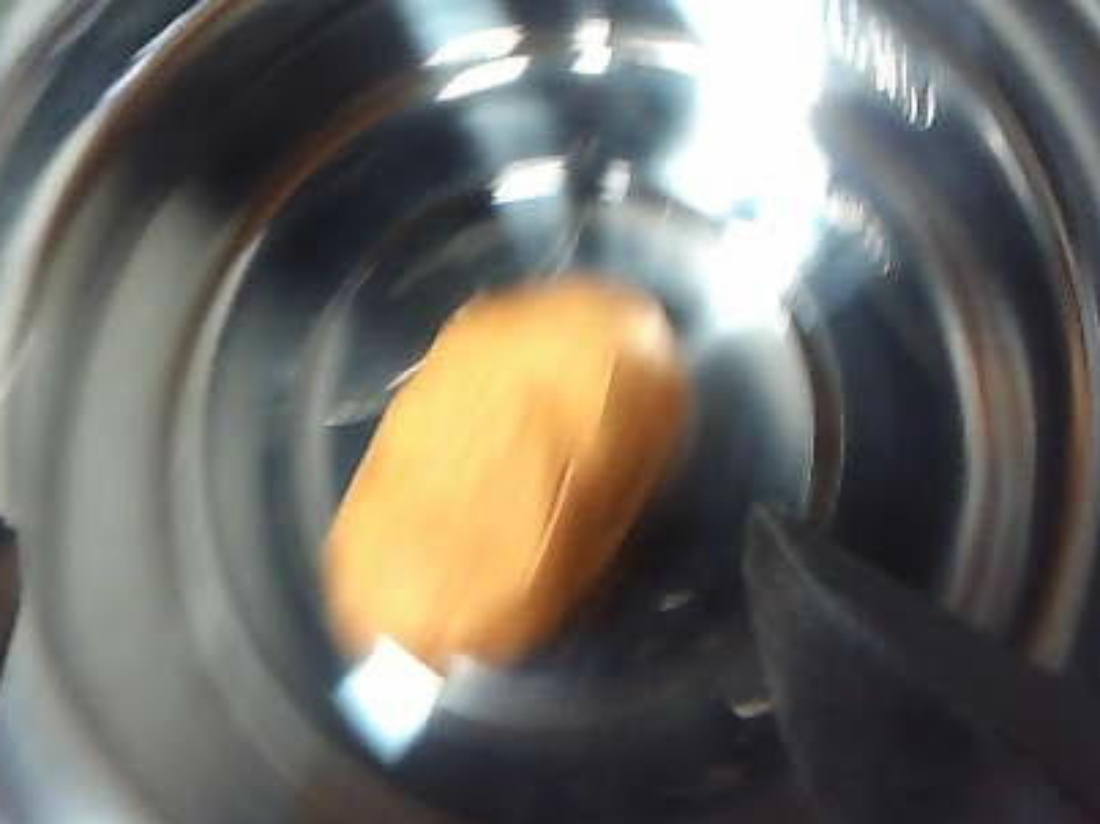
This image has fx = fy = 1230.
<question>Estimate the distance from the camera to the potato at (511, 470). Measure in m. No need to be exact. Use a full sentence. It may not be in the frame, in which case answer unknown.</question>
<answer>The potato at (511, 470) appears at a camera distance of 0.24 m.</answer>
